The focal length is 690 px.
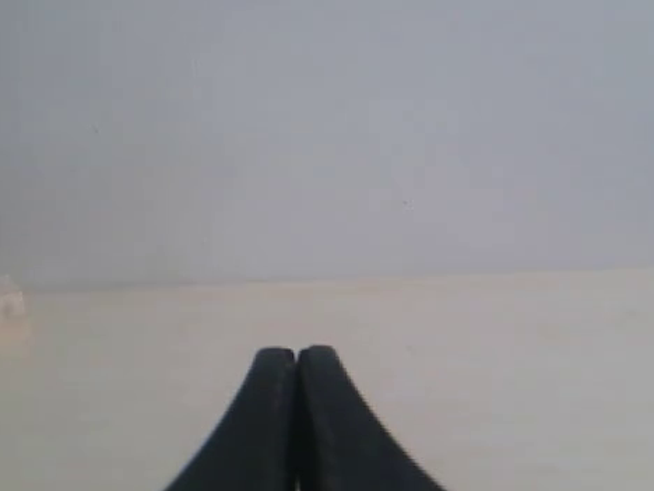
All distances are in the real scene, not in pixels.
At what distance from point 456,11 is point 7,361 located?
0.503 m

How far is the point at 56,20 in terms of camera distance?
0.616 metres

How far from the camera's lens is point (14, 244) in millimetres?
704

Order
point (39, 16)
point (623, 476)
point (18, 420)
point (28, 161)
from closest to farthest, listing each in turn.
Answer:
point (623, 476) → point (18, 420) → point (39, 16) → point (28, 161)

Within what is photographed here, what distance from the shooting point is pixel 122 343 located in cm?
61.3

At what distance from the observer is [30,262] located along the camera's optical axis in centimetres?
71.2

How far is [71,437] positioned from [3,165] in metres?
0.311

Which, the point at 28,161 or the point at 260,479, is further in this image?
the point at 28,161

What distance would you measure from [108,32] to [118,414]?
343mm

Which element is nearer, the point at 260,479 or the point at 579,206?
the point at 260,479

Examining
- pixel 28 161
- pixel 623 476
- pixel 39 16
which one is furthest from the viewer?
pixel 28 161

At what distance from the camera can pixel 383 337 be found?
0.608 meters

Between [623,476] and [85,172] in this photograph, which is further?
[85,172]

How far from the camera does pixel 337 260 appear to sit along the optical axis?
2.353ft

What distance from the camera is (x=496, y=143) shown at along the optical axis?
0.671 m

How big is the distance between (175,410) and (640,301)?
43.3 cm

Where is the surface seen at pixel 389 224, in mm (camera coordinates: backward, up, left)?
(-702, 21, -63)

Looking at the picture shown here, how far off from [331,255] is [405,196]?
9.7cm

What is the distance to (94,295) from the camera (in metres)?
0.702

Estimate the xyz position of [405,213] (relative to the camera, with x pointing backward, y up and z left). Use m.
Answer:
(-0.698, 0.033, -0.079)

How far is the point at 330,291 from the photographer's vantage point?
69.3 cm

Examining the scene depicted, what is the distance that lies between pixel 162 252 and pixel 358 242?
0.203m

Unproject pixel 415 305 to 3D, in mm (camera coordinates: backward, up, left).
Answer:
(-660, -56, -83)
